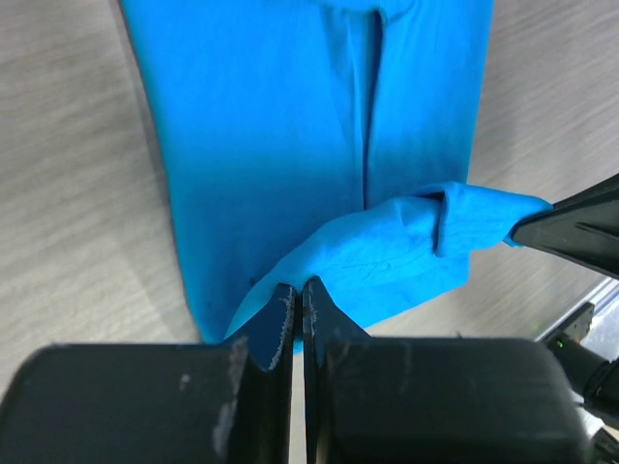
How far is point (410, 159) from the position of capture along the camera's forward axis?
267mm

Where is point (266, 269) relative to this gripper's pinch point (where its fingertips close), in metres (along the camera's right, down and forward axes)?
(-0.024, 0.003, 0.086)

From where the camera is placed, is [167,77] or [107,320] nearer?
[167,77]

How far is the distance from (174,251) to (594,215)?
247mm

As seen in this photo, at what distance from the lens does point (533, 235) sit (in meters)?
0.24

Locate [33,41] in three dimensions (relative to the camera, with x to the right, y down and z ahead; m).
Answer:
(-0.109, -0.076, 0.148)

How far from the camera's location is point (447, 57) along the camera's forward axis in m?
0.25

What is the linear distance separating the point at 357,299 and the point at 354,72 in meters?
0.14

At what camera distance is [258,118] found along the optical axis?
0.20 m

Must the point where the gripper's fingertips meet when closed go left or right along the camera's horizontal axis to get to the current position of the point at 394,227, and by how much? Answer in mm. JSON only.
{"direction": "right", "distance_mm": 48}

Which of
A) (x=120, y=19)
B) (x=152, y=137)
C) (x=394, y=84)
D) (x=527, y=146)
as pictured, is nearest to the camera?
(x=120, y=19)

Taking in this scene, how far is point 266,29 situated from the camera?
0.19 metres

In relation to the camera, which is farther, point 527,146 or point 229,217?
point 527,146

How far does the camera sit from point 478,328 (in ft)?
1.39

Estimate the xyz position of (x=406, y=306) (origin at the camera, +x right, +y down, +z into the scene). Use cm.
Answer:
(7.4, 5.6, 29.2)

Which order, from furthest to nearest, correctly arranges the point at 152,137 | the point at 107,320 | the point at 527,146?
the point at 527,146 > the point at 107,320 > the point at 152,137

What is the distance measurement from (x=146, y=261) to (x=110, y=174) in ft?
0.16

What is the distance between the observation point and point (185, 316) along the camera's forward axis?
0.744 ft

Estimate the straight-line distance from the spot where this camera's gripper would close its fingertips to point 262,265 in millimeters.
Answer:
87

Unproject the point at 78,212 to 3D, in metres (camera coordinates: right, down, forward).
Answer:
(-0.110, -0.010, 0.178)

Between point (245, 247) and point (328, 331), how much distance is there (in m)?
0.14

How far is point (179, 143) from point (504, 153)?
0.28 m

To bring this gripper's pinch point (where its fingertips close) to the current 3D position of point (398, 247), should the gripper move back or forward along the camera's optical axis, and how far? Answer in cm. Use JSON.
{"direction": "forward", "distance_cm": 6.5}

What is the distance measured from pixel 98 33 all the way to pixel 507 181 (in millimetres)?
335

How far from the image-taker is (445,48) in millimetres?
248

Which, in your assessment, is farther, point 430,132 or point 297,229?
point 430,132

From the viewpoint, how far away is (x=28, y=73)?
5.95 inches
